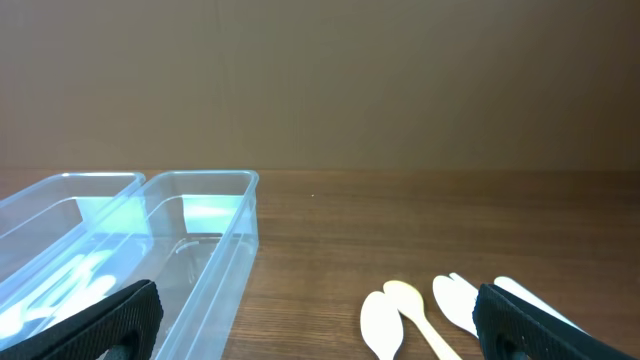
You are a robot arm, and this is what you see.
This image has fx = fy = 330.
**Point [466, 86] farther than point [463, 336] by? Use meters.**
0.249 meters

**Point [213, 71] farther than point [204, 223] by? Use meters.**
0.143 meters

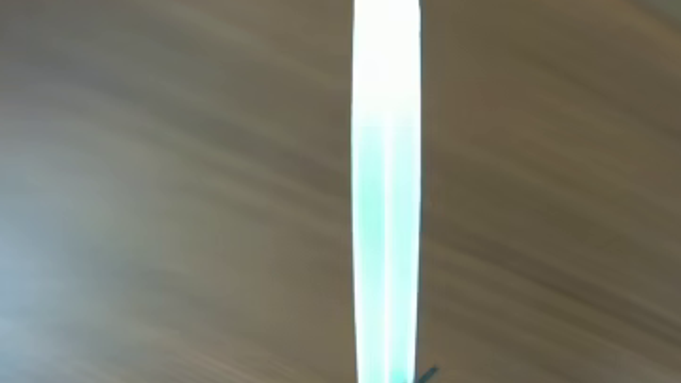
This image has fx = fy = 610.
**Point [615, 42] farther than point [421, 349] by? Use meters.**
0.121 meters

